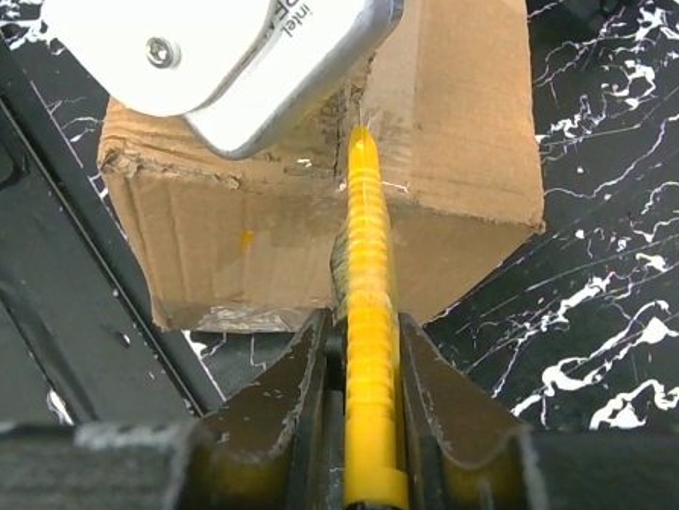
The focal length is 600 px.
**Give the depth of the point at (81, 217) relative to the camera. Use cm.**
Depth: 40.2 cm.

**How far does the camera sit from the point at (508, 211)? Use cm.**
Roughly 20.3 cm from the viewpoint.

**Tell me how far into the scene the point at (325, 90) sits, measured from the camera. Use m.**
Somewhere near 0.108 m.

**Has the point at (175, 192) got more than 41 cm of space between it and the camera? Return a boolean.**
False

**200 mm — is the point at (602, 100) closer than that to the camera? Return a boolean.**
False

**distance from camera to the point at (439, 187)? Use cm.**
Looks like 19.7 cm.

